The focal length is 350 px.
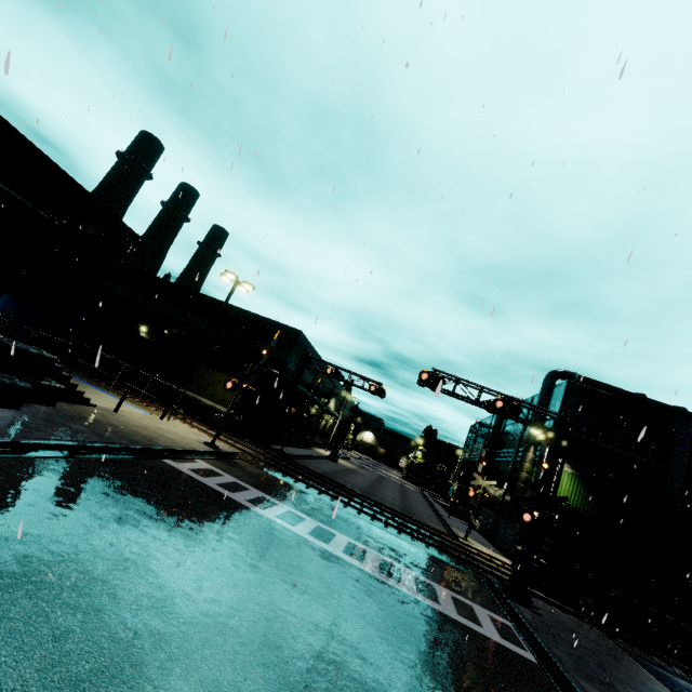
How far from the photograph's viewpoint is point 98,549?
6.55 meters

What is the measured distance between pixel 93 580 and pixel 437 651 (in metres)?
7.78

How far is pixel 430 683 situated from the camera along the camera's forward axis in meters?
6.98

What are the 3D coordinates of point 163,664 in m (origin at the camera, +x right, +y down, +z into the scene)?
(-2.49, 4.35, 4.73)

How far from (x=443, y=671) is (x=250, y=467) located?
14448 millimetres

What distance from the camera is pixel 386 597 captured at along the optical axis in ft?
33.6

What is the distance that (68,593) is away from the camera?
5.22 metres

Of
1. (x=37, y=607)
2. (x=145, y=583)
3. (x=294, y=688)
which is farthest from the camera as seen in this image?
(x=145, y=583)

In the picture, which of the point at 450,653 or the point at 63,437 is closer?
the point at 450,653

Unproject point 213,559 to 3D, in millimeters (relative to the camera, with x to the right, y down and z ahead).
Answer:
(-3074, 4957, 8031)

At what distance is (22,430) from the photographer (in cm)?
981

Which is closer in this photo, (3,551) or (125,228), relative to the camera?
(3,551)

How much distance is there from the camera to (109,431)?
13.5 metres

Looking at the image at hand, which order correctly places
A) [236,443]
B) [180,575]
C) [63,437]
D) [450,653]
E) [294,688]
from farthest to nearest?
[236,443] > [63,437] > [450,653] > [180,575] > [294,688]

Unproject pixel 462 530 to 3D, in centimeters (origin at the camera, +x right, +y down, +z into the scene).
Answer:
(1091, 1730, 3247)

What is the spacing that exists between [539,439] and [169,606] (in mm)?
29673

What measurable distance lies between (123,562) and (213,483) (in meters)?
7.50

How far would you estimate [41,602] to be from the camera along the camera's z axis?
484cm

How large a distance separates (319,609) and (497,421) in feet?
129

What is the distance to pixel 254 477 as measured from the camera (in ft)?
59.0

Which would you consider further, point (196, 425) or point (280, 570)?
point (196, 425)

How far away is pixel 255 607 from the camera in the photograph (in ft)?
22.8

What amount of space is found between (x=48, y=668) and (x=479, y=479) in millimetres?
28687
